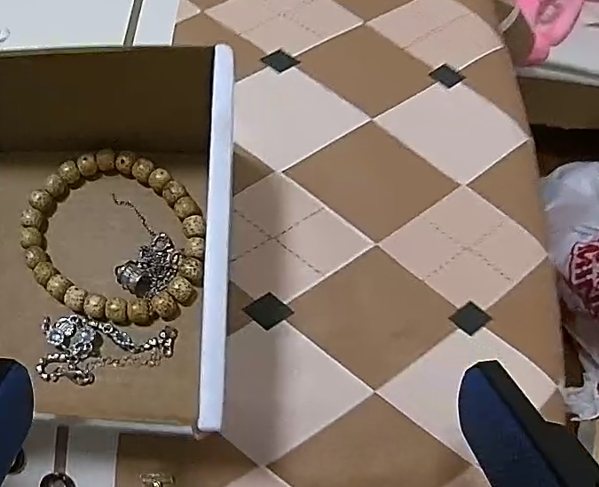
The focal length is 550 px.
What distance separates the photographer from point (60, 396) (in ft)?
0.629

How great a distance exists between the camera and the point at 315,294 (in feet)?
0.714

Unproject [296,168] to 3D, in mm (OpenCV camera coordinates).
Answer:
(-1, -32, 235)

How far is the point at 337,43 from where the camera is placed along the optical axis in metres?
0.261

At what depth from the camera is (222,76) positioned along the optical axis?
0.536 feet

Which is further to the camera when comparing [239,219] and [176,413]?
[239,219]

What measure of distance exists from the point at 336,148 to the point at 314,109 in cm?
2.2

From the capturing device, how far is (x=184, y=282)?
0.674 feet

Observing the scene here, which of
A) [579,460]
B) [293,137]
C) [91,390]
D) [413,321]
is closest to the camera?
[579,460]

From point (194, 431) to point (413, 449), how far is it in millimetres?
104

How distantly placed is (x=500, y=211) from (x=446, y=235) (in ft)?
0.099

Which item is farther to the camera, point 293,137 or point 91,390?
point 293,137

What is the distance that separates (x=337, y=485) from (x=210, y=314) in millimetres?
99

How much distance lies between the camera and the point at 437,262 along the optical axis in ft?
0.745

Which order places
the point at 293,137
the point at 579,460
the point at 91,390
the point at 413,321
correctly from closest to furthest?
the point at 579,460 < the point at 91,390 < the point at 413,321 < the point at 293,137

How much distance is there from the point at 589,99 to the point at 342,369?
2.081ft

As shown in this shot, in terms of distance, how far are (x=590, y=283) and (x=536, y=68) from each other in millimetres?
259

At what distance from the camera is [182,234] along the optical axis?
21.8cm

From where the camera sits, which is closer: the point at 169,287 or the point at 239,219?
the point at 169,287

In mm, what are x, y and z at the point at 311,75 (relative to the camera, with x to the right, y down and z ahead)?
(7, -80, 253)

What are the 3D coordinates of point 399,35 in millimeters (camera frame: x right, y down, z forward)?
(54, -106, 267)

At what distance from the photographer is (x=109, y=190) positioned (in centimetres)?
22.2

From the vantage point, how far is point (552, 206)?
656 millimetres
